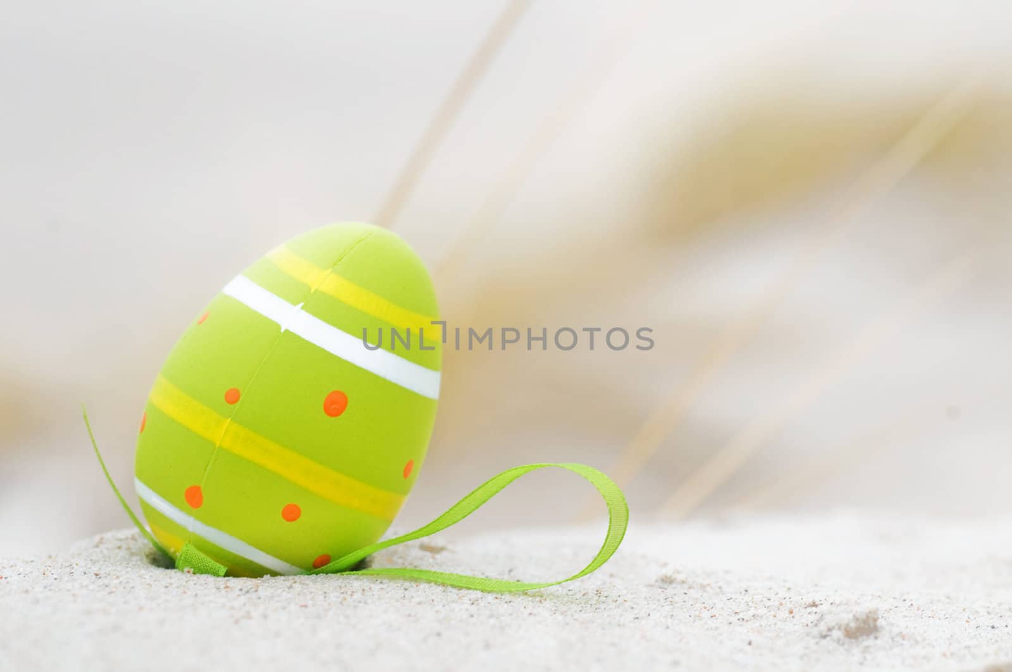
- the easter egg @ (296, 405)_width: 4.5 cm
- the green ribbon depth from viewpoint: 20.5 cm
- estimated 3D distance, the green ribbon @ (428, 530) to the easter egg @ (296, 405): 3.3 cm
